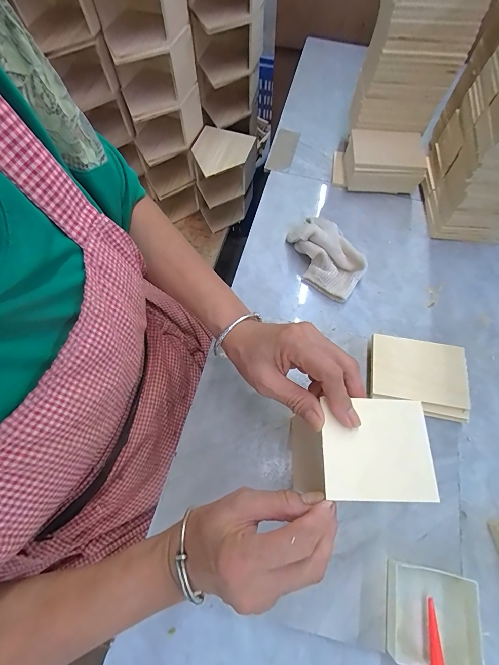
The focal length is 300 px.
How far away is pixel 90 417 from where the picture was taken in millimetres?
229

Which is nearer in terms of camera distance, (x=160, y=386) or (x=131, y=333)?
(x=131, y=333)

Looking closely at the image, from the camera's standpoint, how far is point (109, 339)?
0.779 feet

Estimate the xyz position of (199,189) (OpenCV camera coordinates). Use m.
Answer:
(-0.117, -0.337, 0.729)

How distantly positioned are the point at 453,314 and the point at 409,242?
130mm

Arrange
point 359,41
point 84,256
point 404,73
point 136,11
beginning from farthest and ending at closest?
point 359,41 → point 136,11 → point 404,73 → point 84,256

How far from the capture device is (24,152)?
18.8cm

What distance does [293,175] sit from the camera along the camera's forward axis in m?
0.516

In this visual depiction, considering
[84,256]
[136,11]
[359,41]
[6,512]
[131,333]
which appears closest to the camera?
[6,512]

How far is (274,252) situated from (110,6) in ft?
1.541

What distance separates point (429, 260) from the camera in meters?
0.453

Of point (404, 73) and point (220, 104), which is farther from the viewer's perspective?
point (220, 104)

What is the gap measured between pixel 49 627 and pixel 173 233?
322 mm

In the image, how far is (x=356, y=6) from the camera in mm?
629

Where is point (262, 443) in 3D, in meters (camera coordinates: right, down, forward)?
(0.014, 0.123, 0.335)

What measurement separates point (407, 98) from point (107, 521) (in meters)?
0.677

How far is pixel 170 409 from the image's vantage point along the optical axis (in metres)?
0.368

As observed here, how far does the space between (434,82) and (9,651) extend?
711mm

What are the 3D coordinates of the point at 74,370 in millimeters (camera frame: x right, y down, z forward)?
(-119, 26, 211)

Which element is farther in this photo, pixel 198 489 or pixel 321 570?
pixel 198 489

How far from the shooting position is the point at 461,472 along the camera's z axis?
0.326 meters

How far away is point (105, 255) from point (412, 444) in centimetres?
27.8

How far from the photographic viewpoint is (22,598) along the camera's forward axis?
20.2 centimetres
